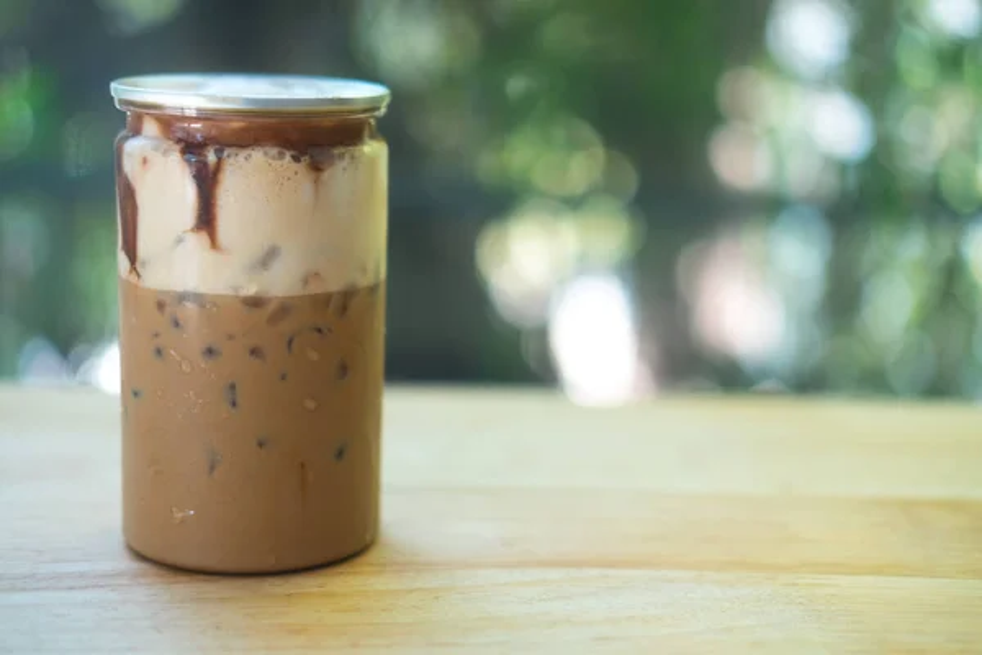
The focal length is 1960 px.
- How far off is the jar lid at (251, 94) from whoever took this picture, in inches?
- Estimated at 18.8 inches.
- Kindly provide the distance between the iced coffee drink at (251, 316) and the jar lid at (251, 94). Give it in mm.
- I'd say 54 millimetres.
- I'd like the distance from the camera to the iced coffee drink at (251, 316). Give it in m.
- I'd say 0.478 metres.
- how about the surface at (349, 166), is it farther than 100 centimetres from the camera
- no
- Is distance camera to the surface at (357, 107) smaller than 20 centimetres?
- no
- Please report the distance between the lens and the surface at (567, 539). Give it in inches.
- Around 20.7 inches.
